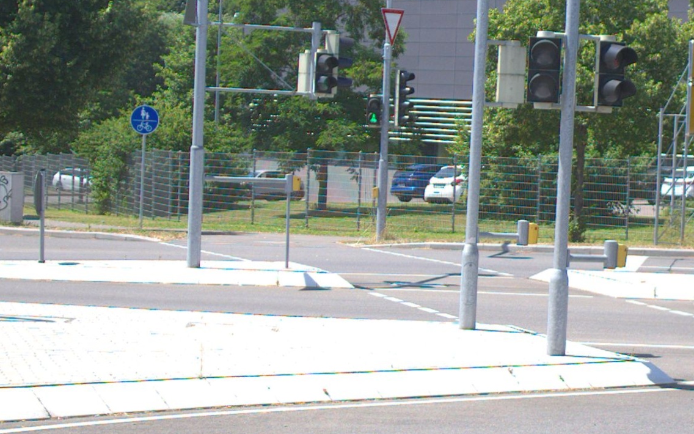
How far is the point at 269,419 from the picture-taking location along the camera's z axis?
1342 centimetres

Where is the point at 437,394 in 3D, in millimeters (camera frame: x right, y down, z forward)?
(662, 1286, 15245)

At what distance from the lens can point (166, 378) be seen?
46.2 ft

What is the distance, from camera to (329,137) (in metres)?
62.5

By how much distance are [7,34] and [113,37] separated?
2.59 meters

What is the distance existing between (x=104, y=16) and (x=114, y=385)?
38659 mm

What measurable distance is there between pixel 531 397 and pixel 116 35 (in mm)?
37044

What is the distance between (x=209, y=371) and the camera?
14725 millimetres

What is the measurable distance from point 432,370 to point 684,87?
94.1 ft

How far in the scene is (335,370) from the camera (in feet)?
50.4

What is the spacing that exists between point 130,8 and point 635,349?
32770mm

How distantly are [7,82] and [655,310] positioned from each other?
29371 millimetres

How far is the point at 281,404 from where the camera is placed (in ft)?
46.5

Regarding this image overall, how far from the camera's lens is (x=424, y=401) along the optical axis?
15.1 meters

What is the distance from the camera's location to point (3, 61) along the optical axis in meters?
49.6

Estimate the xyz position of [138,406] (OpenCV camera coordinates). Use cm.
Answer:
(-132, 119, 1329)

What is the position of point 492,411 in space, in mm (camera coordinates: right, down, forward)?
(1011, 1343, 14539)

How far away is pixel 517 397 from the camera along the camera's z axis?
51.1ft
